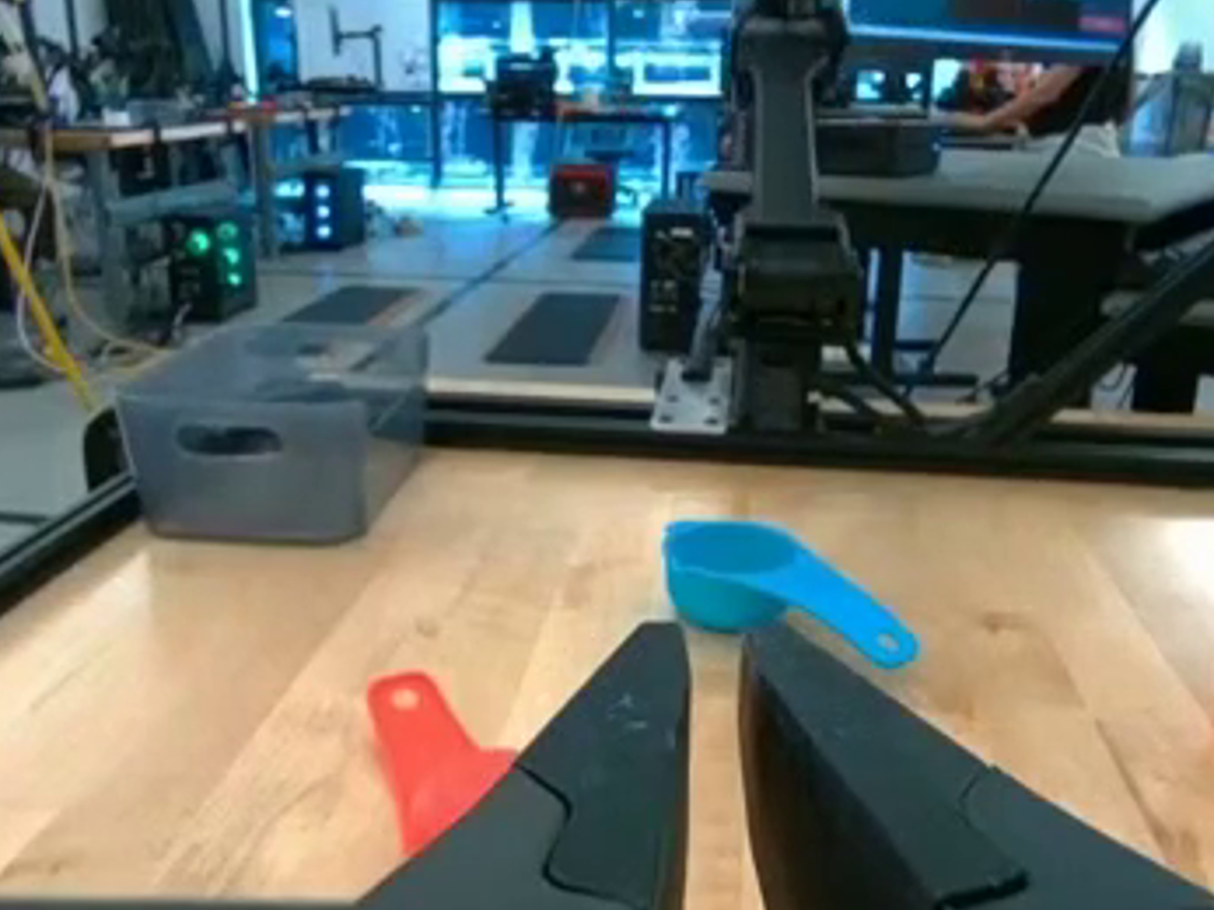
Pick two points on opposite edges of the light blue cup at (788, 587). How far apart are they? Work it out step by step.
Physical span ≈ 9.9 cm
Edges: (666, 561), (885, 609)
Apparent span = √((885 − 666)² + (609 − 561)²) = 224 px
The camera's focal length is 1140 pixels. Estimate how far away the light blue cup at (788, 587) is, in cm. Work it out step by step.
Distance from the camera = focal length × physical span ÷ apparent span = 1140 × 9.9 ÷ 224 = 50.4 cm
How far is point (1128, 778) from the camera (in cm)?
41.7
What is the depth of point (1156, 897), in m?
0.059
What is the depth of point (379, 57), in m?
5.244
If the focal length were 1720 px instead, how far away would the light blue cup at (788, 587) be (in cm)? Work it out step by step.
Distance from the camera = focal length × physical span ÷ apparent span = 1720 × 9.9 ÷ 224 = 76.0 cm
